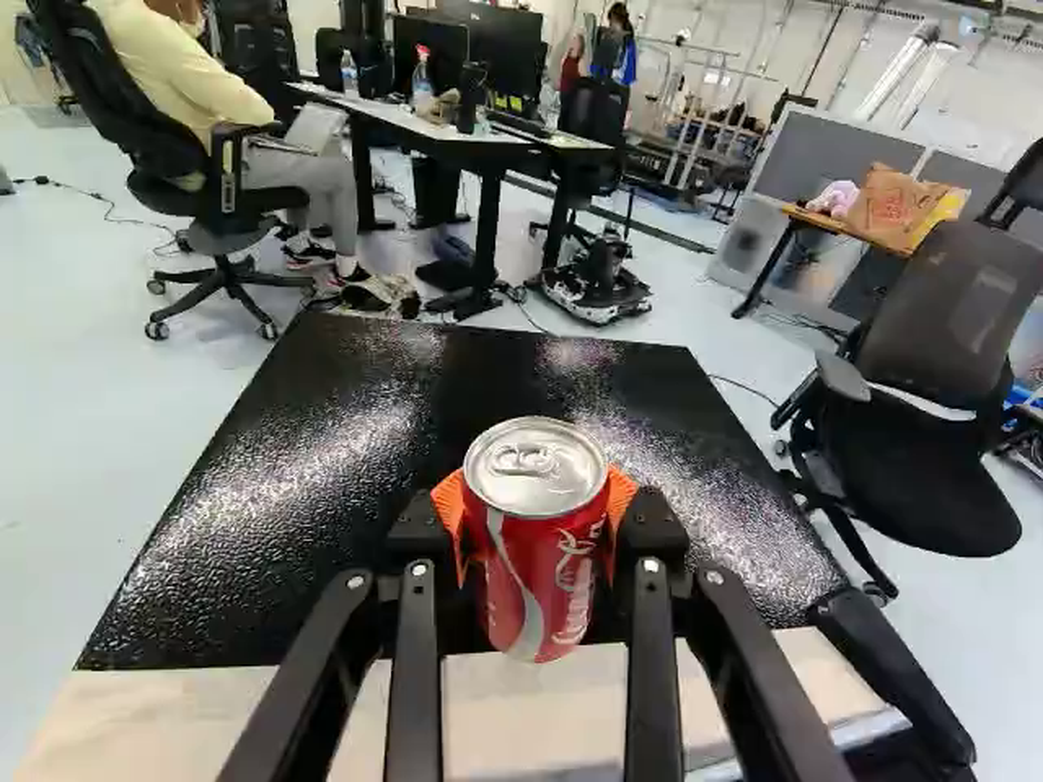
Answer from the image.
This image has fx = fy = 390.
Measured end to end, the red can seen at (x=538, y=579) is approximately 108 mm.
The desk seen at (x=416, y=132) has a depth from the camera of 1415 mm.
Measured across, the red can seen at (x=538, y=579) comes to 45 mm.
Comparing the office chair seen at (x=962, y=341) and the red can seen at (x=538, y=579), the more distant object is the office chair.
